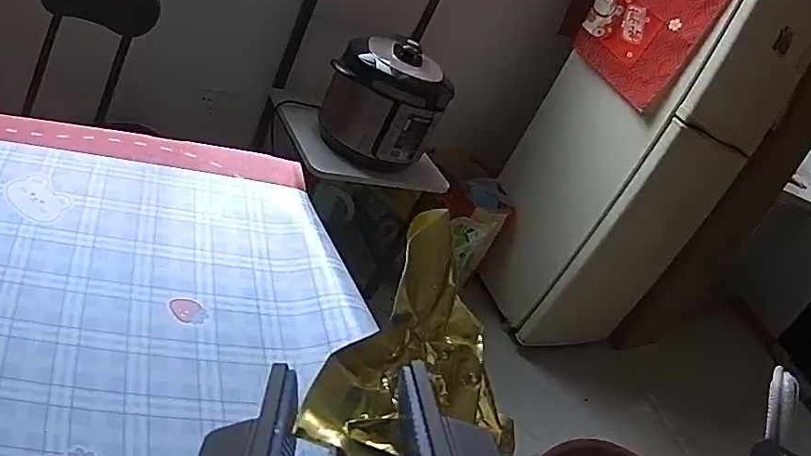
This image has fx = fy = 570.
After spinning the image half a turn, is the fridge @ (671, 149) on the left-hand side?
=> yes
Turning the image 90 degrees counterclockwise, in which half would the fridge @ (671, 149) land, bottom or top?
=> top
